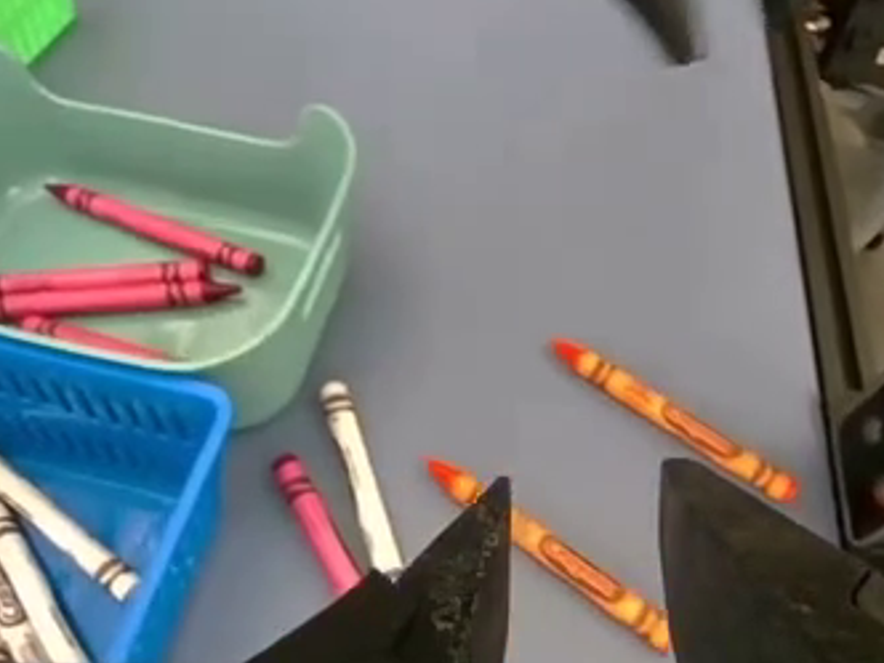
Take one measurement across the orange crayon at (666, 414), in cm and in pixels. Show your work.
Actual span ~ 9.1 cm
Edge pixels: (553, 343), (794, 495)
Span in pixels = sqrt((794 - 553)**2 + (495 - 343)**2) = 285 px
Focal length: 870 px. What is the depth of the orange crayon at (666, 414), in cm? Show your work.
Distance = focal length * actual span / span in pixels = 870 * 9.1 / 285 = 27.8 cm
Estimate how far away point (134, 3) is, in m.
0.383
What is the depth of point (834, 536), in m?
0.265
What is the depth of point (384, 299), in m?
0.306
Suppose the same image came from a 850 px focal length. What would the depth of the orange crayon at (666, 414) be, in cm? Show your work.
Distance = focal length * actual span / span in pixels = 850 * 9.1 / 285 = 27.1 cm
